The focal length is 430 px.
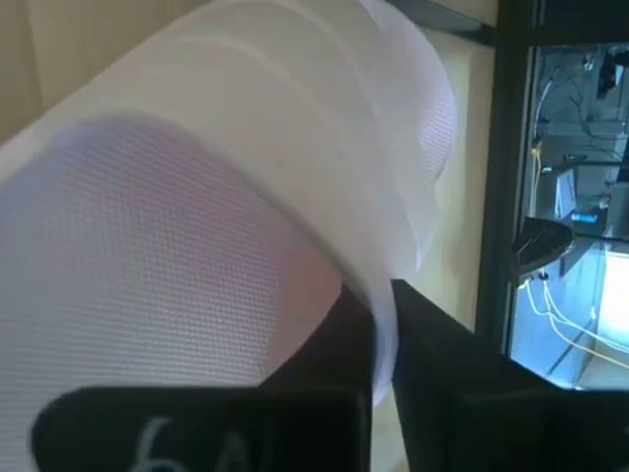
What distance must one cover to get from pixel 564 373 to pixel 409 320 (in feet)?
13.20

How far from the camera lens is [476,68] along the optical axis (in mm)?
235

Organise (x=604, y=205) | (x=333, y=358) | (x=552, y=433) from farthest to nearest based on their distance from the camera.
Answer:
(x=604, y=205)
(x=333, y=358)
(x=552, y=433)

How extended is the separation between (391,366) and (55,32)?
0.335 ft

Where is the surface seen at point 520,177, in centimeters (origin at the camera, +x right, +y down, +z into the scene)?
(13.2, -3.7, 26.5)

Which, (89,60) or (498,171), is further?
(498,171)

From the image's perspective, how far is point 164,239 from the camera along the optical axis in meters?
0.12

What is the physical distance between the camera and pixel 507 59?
24.8cm

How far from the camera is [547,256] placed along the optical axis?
0.901ft

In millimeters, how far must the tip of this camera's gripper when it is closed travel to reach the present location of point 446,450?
58

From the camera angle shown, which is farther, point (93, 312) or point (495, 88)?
point (495, 88)

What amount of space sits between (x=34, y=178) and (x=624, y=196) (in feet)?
11.34

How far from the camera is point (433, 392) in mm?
59

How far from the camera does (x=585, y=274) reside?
3361 mm

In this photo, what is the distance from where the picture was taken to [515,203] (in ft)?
0.88

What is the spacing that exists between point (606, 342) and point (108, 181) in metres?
4.48

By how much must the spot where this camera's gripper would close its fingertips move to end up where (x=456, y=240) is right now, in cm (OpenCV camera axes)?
(7.0, -1.5, 14.1)

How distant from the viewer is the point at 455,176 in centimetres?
23.6

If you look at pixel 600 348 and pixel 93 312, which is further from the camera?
pixel 600 348

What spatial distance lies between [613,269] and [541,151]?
1.82 metres

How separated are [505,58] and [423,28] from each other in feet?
0.27

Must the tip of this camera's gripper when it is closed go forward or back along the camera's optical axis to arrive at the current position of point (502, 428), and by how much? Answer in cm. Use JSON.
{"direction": "back", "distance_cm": 7.0}

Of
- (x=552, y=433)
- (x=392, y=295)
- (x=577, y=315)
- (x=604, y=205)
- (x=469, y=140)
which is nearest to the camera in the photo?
(x=552, y=433)

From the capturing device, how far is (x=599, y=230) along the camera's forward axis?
2700mm

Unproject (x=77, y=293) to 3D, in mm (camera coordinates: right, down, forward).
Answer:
(-59, 14, 107)

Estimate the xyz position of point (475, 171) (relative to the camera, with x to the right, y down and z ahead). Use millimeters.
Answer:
(97, -39, 252)

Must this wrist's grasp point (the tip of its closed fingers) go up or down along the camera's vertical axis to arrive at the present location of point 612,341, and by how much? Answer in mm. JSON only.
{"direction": "down", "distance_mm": 903}
